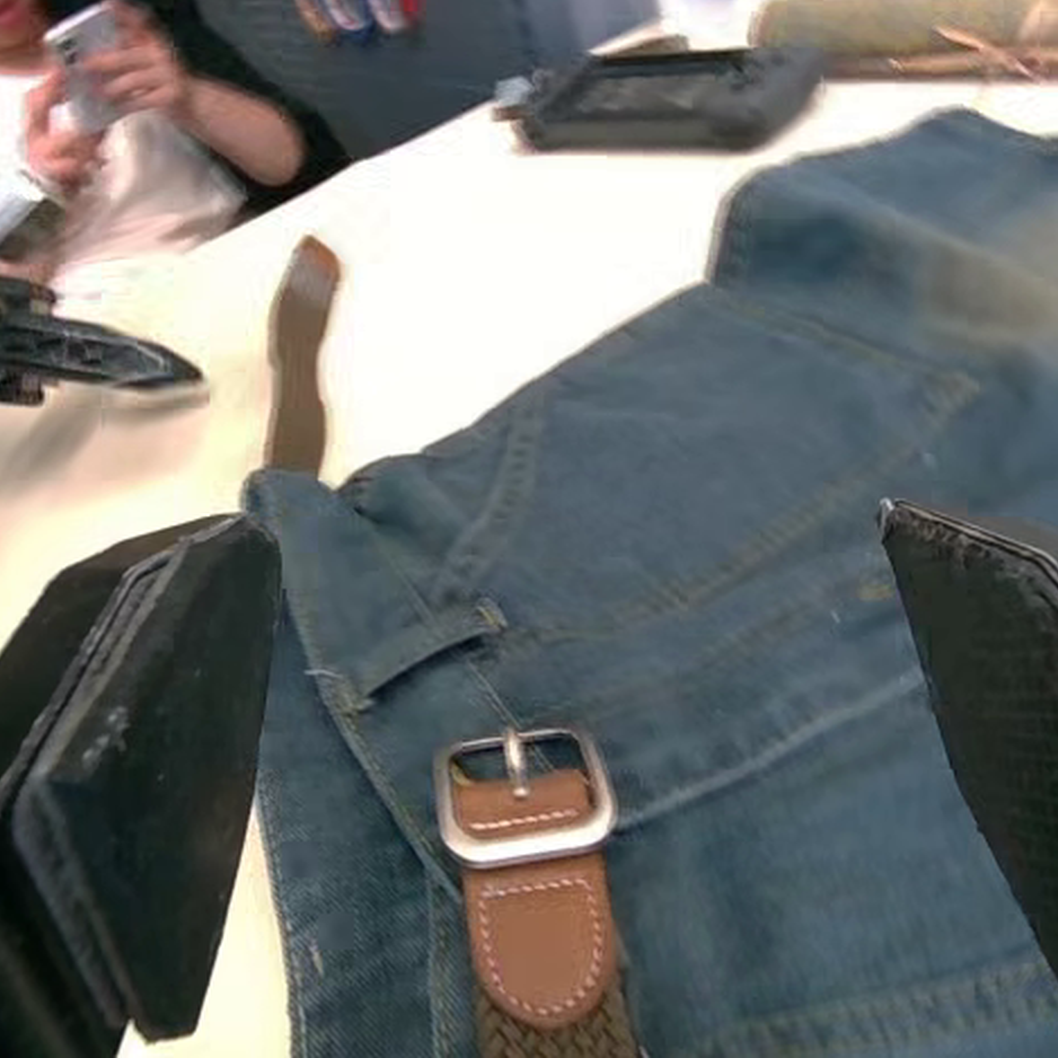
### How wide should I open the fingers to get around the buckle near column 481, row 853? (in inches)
I'd estimate 1.7 inches.

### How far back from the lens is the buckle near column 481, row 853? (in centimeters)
The buckle near column 481, row 853 sits about 20.0 centimeters away.

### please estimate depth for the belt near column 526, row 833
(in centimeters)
Looks like 20.3 centimeters.

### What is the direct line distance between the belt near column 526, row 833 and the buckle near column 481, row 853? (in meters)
Roughly 0.011 meters.

